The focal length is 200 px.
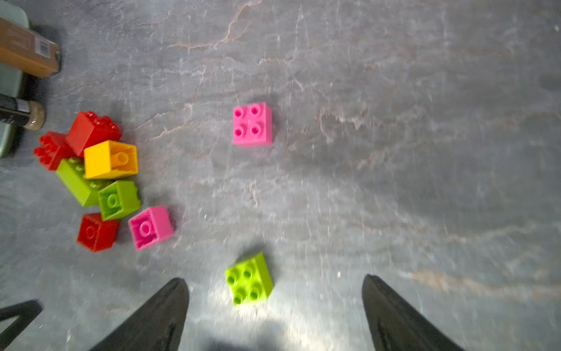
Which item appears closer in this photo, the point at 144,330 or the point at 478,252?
the point at 144,330

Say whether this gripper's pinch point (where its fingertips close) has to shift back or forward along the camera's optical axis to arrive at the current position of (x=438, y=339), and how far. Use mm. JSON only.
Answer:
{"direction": "back", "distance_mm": 36}

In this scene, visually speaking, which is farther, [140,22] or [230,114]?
[140,22]

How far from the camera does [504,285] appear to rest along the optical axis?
0.436 ft

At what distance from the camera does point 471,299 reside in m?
0.138

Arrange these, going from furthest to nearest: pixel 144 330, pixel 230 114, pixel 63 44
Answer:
1. pixel 63 44
2. pixel 230 114
3. pixel 144 330

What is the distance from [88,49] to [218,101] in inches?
9.17

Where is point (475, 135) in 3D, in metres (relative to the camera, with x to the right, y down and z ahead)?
(0.146, -0.026, 0.142)

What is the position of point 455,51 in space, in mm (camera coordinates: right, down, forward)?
(137, -87, 148)

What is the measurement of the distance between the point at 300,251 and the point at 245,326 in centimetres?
8.8

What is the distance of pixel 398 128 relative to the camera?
0.515ft

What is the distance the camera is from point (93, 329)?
244 mm

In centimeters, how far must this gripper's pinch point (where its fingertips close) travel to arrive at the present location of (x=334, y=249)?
8.7

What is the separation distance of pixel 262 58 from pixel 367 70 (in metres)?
0.099

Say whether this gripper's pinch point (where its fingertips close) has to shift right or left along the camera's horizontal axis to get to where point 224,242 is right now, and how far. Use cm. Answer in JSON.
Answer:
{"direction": "left", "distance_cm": 5.1}

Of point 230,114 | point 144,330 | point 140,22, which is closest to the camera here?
point 144,330

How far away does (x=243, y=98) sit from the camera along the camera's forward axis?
20.0cm

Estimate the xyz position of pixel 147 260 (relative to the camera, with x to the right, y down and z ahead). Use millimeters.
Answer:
(-146, 91, 225)

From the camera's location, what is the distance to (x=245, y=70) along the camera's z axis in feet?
0.659

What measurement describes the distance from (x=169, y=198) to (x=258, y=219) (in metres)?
0.109

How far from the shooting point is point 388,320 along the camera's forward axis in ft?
0.249

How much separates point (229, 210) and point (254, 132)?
7.8cm

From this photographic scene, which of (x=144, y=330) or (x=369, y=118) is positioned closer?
(x=144, y=330)

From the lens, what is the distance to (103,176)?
0.217 meters

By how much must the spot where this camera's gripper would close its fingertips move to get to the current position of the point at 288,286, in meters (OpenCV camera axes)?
(0.012, 0.043, 0.081)

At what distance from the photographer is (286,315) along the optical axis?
175mm

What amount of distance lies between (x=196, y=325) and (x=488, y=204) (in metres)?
0.270
